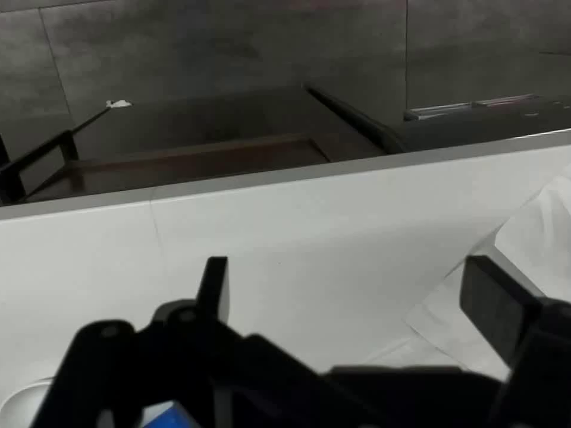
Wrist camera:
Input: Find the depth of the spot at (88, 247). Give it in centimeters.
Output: It's 38.7 cm away.
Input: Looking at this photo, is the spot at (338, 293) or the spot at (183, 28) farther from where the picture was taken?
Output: The spot at (183, 28), it's more distant.
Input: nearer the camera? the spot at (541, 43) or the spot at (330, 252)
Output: The spot at (330, 252), I think.
